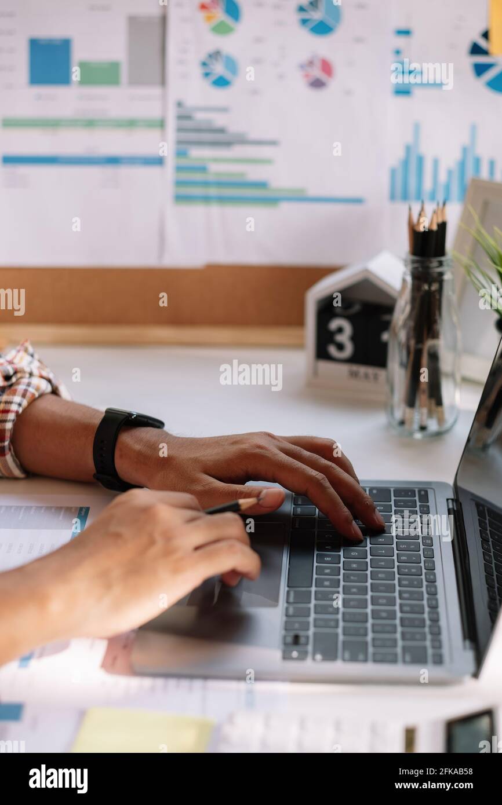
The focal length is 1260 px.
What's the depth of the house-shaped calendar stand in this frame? 1100 millimetres
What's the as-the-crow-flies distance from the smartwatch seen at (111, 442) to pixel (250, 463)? 112 millimetres
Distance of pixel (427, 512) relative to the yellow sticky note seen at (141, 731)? 281 millimetres
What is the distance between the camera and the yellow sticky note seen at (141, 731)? 694 millimetres
